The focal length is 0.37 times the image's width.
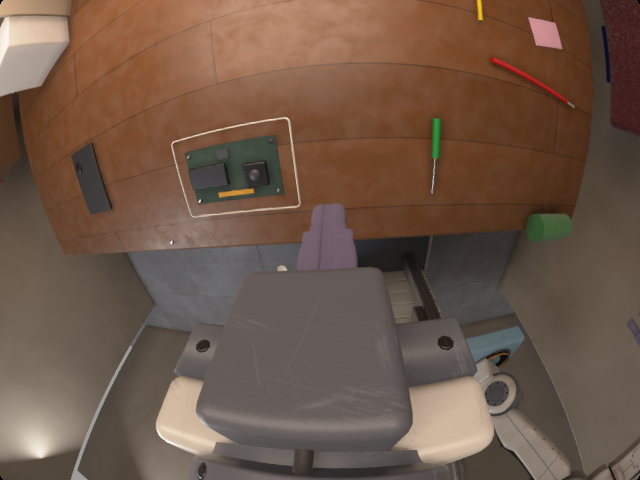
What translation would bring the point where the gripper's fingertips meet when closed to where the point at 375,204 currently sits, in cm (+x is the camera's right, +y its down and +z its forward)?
(10.5, -5.4, 30.2)

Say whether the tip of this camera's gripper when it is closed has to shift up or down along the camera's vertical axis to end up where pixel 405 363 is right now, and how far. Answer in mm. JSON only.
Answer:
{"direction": "down", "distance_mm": 48}

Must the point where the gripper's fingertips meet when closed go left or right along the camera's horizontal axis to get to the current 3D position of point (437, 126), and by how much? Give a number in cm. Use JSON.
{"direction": "right", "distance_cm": 20.6}

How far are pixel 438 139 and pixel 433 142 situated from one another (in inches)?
0.46

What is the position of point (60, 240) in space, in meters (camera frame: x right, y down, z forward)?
(-1.070, 0.002, 0.568)

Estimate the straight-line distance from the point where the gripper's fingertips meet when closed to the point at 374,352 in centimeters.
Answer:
13.9

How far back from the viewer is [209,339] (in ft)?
0.20

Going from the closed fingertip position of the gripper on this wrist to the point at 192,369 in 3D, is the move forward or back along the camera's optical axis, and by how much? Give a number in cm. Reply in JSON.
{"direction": "back", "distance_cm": 11.6}

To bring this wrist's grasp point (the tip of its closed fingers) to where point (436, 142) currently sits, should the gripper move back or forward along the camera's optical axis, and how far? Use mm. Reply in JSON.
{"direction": "forward", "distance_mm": 213}

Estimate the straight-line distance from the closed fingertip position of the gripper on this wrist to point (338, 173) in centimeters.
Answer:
29.4

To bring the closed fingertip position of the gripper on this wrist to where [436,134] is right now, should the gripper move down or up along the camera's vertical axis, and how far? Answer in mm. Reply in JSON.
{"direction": "up", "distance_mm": 175}

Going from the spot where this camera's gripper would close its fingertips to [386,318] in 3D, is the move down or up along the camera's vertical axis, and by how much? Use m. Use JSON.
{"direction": "down", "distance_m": 0.031}

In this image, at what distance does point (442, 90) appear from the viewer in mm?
340

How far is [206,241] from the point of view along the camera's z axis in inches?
20.99

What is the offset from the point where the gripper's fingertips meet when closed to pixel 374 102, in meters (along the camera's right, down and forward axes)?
(0.089, -0.224, 0.199)

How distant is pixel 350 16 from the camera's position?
282 mm

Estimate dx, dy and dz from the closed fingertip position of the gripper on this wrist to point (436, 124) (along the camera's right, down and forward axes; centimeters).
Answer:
(20.4, -19.1, 19.6)

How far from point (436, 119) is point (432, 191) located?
0.472ft

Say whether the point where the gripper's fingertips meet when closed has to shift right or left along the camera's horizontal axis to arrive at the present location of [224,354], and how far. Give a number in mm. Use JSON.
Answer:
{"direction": "left", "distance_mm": 22}
